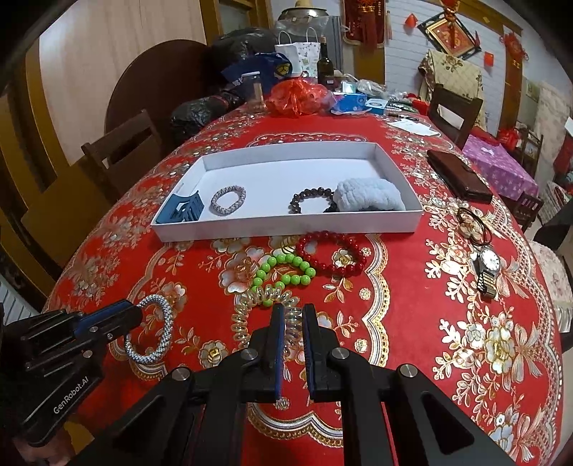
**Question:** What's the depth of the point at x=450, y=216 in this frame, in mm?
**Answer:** 251 millimetres

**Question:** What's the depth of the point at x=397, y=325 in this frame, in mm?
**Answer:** 169 millimetres

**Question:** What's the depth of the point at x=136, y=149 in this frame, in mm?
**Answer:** 717 millimetres

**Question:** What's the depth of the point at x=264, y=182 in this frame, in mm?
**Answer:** 337 millimetres

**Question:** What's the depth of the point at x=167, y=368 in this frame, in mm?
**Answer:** 160 millimetres

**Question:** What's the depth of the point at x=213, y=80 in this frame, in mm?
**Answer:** 1094 millimetres

